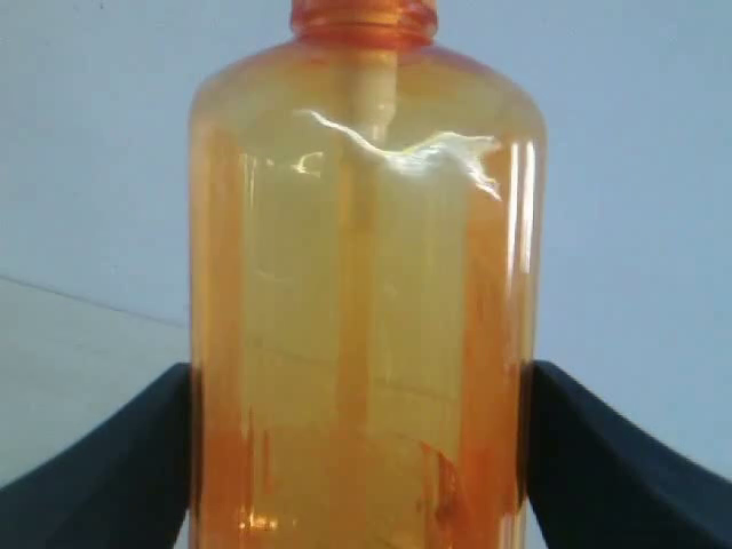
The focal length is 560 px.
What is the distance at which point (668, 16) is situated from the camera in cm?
30.9

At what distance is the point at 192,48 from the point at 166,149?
82 millimetres

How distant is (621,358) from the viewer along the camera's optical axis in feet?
1.428

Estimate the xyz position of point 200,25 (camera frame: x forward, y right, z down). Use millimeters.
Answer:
(379, -109, -150)

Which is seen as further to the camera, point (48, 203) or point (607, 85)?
point (48, 203)

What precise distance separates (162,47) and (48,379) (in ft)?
0.873

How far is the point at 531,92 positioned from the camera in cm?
34.9

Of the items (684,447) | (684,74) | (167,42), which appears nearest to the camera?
(684,74)

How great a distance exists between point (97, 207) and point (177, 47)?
0.163 m

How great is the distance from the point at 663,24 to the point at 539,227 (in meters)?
0.141

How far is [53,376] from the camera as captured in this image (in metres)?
0.443

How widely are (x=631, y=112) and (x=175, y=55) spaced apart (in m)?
0.300

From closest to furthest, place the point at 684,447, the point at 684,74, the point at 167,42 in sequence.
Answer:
the point at 684,74, the point at 167,42, the point at 684,447

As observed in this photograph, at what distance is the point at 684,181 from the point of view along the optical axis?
1.172ft

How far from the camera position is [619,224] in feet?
1.259

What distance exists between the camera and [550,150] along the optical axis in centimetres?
36.3

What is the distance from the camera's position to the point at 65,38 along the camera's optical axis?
409 millimetres

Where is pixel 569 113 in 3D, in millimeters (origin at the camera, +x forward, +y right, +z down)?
(350, 126, -84)

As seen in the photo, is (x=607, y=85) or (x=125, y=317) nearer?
(x=607, y=85)

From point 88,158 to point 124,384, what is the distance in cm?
18.2

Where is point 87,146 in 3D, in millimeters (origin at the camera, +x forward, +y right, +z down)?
(448, -218, -81)

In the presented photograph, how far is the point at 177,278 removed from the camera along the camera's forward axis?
489 millimetres

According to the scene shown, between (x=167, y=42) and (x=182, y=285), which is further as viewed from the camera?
(x=182, y=285)
